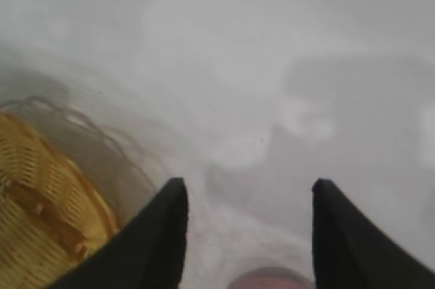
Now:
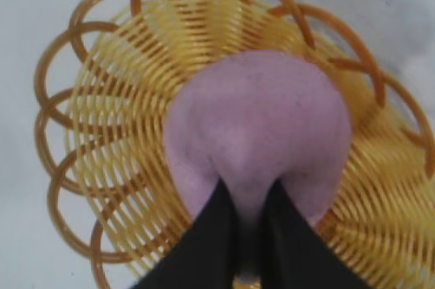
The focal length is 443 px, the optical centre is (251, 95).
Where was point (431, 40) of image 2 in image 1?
[132, 106]
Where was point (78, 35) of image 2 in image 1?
out of view
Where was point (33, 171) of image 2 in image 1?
out of view
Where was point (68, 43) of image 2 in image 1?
out of view
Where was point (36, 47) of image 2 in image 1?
out of view
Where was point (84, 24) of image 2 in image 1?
out of view
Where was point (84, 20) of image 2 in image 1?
out of view
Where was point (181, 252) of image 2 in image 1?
on the gripper
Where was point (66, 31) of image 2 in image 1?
out of view
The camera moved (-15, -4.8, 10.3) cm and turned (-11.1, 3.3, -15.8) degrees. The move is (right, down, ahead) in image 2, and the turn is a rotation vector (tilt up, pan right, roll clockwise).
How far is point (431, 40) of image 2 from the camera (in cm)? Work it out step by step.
Match in image 1: (132, 106)
Lens distortion: small
With the camera's turn undone = (132, 106) rotated by (11.1, -3.3, 15.8) degrees = (115, -18)
Shift in x = 115 - 431 = -316 px
Pixels from centre = 115 - 251 = -136 px
Depth = (focal length · move right - pixels from centre · move ahead) / shift = (443 · (-15) - (-136) · 10.3) / (-316) = (-6645 - (-1400.8)) / (-316) = -5244.2 / (-316) = 16.6 cm
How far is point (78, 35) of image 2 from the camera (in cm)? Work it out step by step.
Match in image 1: out of view, so can't triangulate
Depth ≈ 18.9 cm
